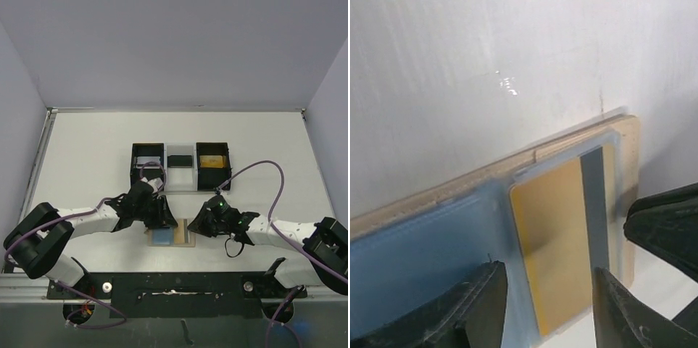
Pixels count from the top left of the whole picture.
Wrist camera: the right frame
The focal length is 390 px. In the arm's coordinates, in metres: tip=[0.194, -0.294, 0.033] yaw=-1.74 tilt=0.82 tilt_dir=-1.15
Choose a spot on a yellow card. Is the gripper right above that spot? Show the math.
Yellow card: pixel (550, 245)
Where the gripper would land: (515, 250)
Error right in the picture ≈ 0.019 m
Error up in the picture ≈ -0.005 m
Picture right, in the arm's axes = (cos(yaw), sin(yaw)) = (cos(-1.74), sin(-1.74)) = (-0.168, -0.986)
Picture up, in the arm's axes = (-sin(yaw), cos(yaw)) = (0.986, -0.168)
Move = error right × picture right + error up × picture up = 0.019 × (-0.168, -0.986) + (-0.005) × (0.986, -0.168) = (-0.008, -0.018) m
Target = tip + move = (0.194, -0.294) + (-0.008, -0.018) = (0.186, -0.312) m
Distance to move = √((-0.008)² + (-0.018)²) = 0.01970 m
Lined up (within 0.02 m)? 0.01970 < 0.02, so yes
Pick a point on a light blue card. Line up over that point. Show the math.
Light blue card: pixel (387, 286)
Where the gripper would land: (515, 250)
Error right in the picture ≈ -0.053 m
Error up in the picture ≈ 0.006 m (measured in the arm's xy plane; from this camera angle, the point appears below the landing spot)
Picture right, in the arm's axes = (cos(yaw), sin(yaw)) = (cos(-1.74), sin(-1.74)) = (-0.168, -0.986)
Picture up, in the arm's axes = (-sin(yaw), cos(yaw)) = (0.986, -0.168)
Move = error right × picture right + error up × picture up = -0.053 × (-0.168, -0.986) + 0.006 × (0.986, -0.168) = (0.015, 0.051) m
Target = tip + move = (0.194, -0.294) + (0.015, 0.051) = (0.209, -0.243) m
Distance to move = √(0.015² + 0.051²) = 0.053 m
Lined up before the move (within 0.02 m)? 0.053 ≥ 0.02, so no
